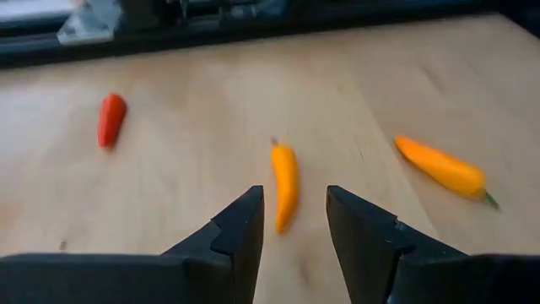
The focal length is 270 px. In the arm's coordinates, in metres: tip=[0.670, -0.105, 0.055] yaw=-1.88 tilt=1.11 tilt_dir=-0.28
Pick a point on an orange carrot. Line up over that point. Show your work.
Orange carrot: pixel (113, 110)
Where the gripper would land: (297, 249)
Offset right in the picture ~ -0.134 m
Offset up in the picture ~ 0.106 m
Picture right, in the arm's axes = (cos(yaw), sin(yaw)) = (cos(-1.88), sin(-1.88)) = (-0.304, -0.953)
Picture up, in the arm's axes = (-sin(yaw), cos(yaw)) = (0.953, -0.304)
Move = offset right * picture right + offset up * picture up = -0.134 * (-0.304, -0.953) + 0.106 * (0.953, -0.304) = (0.142, 0.095) m
Goal = tip + move = (0.670, -0.105) + (0.142, 0.095) = (0.812, -0.010) m
Distance to move = sqrt(0.142**2 + 0.095**2) = 0.171 m
Lined up before the move (within 0.02 m)? 0.171 >= 0.02, so no
